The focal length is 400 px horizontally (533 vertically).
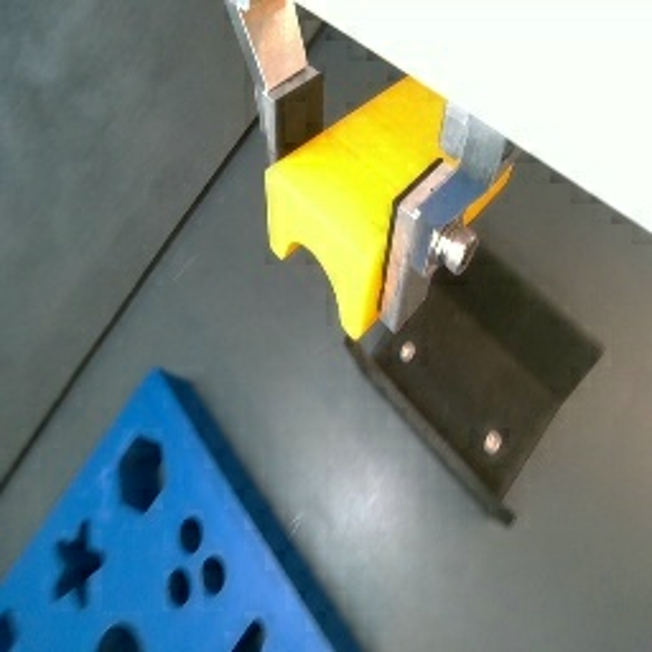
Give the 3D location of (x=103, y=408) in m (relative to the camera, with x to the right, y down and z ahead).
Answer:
(-0.204, 0.057, 0.376)

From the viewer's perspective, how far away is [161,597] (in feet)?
0.891

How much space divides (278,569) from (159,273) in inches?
9.65

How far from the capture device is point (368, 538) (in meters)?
0.293

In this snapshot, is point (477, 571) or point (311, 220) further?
point (477, 571)

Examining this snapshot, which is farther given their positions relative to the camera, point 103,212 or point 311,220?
point 103,212

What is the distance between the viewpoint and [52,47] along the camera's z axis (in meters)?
0.323

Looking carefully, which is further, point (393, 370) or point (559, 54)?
point (393, 370)

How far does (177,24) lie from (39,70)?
11.5 centimetres

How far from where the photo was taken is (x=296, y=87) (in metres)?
0.136

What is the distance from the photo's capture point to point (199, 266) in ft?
1.248

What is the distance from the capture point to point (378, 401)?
311mm

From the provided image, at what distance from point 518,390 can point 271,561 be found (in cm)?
19.1

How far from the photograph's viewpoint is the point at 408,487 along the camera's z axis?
0.293 meters

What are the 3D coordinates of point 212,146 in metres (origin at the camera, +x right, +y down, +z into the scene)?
(-0.102, -0.131, 0.382)

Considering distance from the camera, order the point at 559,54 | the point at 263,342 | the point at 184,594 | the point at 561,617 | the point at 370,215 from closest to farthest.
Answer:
the point at 559,54
the point at 370,215
the point at 561,617
the point at 184,594
the point at 263,342

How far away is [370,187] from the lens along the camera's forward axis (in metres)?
0.130

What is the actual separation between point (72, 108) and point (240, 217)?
155 mm

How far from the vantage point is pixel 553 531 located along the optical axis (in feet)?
0.865

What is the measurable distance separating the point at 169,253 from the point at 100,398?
4.84 inches

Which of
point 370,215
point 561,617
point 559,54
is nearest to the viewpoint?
point 559,54

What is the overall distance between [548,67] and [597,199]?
296 mm

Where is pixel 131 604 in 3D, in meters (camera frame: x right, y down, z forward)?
(-0.131, 0.145, 0.276)
